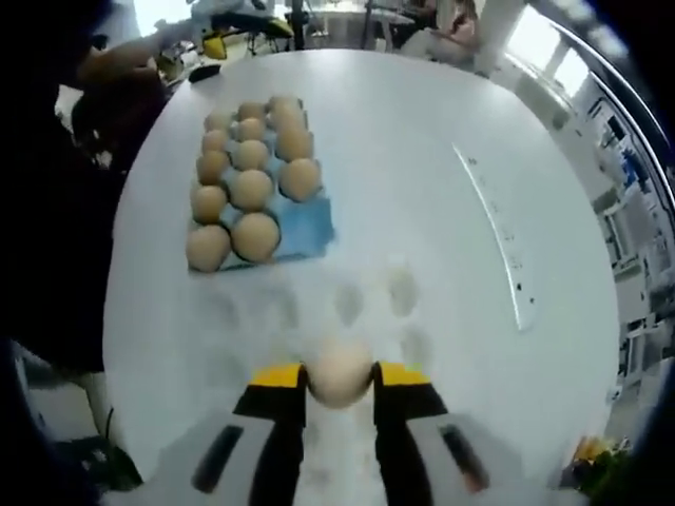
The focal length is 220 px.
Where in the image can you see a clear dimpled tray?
(353, 306)

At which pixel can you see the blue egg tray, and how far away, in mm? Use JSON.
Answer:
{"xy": [312, 224], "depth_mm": 193}

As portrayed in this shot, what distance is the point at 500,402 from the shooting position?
16.8 centimetres

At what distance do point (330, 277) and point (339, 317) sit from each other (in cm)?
3.3

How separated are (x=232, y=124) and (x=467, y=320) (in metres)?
0.366

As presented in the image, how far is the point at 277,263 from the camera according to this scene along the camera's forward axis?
0.176 m

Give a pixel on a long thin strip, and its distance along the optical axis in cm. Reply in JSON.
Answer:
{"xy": [498, 237], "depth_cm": 23.7}

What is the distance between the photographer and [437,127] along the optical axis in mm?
301

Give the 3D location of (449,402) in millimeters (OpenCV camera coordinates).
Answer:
(110, 143, 170)

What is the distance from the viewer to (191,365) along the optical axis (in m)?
0.165

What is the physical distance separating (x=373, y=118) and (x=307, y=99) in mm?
119

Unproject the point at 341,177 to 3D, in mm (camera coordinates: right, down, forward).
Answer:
(1, -95, 243)

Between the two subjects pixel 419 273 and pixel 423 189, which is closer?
pixel 419 273

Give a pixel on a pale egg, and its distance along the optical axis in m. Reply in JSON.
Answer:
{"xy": [338, 369], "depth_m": 0.097}

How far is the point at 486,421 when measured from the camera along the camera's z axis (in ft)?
0.526

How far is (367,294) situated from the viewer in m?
0.176

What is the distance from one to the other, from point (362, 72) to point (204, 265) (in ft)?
1.599

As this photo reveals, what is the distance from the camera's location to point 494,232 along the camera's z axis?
0.239m

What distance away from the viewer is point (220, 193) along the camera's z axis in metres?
0.182

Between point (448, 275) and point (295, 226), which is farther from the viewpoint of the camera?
point (448, 275)

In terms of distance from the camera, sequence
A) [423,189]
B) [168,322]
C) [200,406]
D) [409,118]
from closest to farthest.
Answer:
[200,406], [168,322], [423,189], [409,118]
